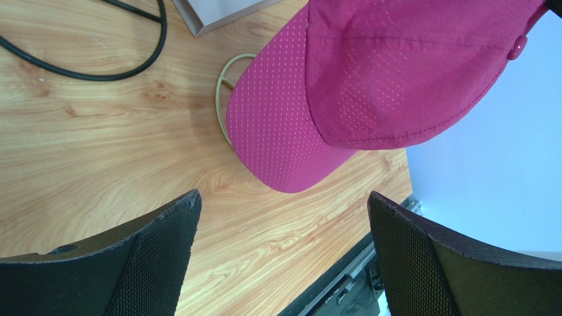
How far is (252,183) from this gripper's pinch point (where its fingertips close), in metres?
0.196

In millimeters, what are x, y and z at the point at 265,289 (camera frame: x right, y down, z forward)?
(-23, 154, 338)

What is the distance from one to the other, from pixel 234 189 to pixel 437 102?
0.717 ft

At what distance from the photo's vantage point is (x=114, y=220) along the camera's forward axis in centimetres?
22.4

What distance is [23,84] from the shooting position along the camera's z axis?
19.1 centimetres

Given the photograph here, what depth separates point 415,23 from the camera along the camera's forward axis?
0.165m

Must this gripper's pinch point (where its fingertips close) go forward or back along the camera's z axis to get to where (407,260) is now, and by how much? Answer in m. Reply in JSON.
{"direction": "back", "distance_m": 0.051}

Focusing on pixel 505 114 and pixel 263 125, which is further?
pixel 505 114

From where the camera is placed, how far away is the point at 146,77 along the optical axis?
0.256m

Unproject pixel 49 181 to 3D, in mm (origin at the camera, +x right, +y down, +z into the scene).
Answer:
(-163, 14, 195)

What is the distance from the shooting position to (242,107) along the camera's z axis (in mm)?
222

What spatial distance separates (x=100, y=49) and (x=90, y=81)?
1.17 inches

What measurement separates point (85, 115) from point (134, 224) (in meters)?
0.166

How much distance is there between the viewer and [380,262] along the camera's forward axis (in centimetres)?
12.6

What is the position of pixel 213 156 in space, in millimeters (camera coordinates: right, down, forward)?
(-76, -4, 303)

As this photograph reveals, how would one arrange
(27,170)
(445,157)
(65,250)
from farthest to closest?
(445,157)
(27,170)
(65,250)

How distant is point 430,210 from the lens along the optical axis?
834 millimetres

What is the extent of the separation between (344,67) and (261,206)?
0.212 m

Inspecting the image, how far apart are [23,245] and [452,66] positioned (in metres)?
0.292

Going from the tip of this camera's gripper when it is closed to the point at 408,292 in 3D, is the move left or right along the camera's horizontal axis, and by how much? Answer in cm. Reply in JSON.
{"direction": "right", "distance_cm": 4.4}

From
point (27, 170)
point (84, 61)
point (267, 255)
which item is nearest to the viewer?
point (27, 170)

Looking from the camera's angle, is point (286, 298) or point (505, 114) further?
point (505, 114)

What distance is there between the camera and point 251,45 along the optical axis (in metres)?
0.366

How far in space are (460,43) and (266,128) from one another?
0.139m

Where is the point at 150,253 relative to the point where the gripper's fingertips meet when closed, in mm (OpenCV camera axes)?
(-43, 11, -57)

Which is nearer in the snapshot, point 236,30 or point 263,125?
point 263,125

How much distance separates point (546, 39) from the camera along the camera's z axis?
0.620 m
